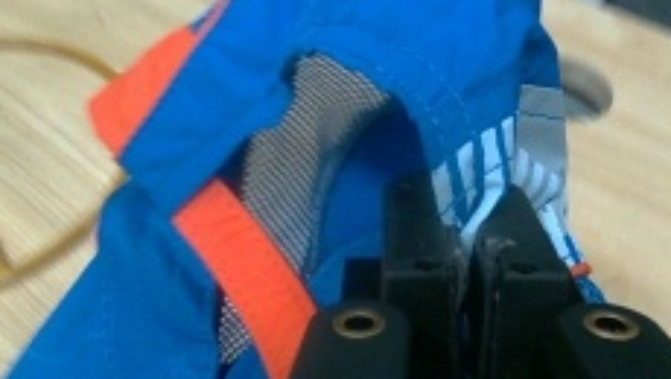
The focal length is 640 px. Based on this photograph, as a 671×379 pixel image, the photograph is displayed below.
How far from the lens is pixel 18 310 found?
9.69 inches

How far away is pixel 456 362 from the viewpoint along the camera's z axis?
0.264 ft

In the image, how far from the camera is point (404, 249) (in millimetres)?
84

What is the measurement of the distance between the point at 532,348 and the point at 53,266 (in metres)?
0.226

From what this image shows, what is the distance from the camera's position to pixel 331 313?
7.4 centimetres

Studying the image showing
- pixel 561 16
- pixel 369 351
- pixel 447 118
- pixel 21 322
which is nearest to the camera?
pixel 369 351

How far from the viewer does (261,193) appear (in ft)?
0.429

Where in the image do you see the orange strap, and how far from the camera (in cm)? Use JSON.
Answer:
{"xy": [249, 266], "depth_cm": 12.1}

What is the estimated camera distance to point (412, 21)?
11.9 cm

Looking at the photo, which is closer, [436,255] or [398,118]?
[436,255]

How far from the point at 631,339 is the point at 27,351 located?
0.209 meters

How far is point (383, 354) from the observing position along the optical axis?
0.066m

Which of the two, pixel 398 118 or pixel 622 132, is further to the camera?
pixel 622 132

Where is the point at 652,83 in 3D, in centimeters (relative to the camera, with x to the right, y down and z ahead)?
(17.4, -5.8, 33.5)

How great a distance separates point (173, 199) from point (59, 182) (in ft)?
0.586

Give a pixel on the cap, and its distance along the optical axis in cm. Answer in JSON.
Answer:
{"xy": [351, 141], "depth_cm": 12.4}

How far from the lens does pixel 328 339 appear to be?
69mm

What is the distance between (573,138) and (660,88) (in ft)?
0.234

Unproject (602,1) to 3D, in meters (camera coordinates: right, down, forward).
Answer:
(0.613, -0.431, 1.411)
